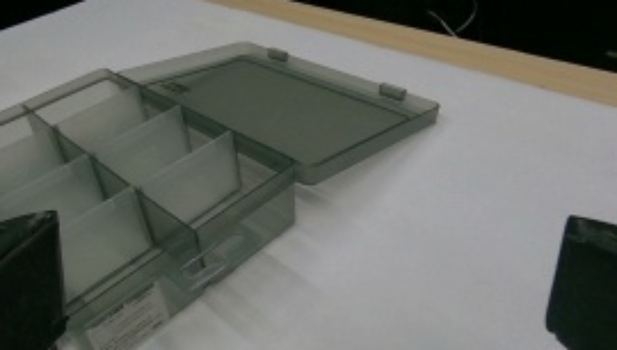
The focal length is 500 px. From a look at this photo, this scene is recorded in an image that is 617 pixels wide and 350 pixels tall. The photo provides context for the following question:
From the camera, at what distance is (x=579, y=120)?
13.29 inches

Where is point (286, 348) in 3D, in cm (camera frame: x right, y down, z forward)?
(-1.0, 7.4, 21.1)

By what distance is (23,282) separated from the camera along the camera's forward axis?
0.071 m

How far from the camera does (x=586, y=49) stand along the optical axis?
1.334m

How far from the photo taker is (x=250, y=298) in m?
0.233

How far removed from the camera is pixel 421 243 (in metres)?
0.257

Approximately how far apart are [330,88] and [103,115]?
0.167 metres

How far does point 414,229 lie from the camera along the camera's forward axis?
10.44 inches

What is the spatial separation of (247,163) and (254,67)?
0.548ft

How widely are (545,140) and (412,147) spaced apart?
79mm

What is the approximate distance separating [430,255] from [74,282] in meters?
0.175

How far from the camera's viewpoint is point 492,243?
0.253m

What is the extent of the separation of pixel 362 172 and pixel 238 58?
19.0 centimetres

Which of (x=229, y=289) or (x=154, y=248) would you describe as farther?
(x=154, y=248)

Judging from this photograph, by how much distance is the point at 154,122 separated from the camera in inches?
11.45

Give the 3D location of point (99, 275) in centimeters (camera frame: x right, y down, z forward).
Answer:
(-10.5, 5.1, 24.0)

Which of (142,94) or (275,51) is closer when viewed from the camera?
(142,94)

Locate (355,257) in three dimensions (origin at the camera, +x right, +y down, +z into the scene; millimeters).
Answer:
(23, 41, 252)

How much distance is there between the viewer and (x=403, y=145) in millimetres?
327

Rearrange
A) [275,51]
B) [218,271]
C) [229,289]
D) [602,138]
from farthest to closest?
[275,51] > [602,138] > [229,289] > [218,271]

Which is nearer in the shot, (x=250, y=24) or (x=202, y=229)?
(x=202, y=229)

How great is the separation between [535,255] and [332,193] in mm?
108

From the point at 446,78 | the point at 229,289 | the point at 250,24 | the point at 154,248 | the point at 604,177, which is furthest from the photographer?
the point at 250,24
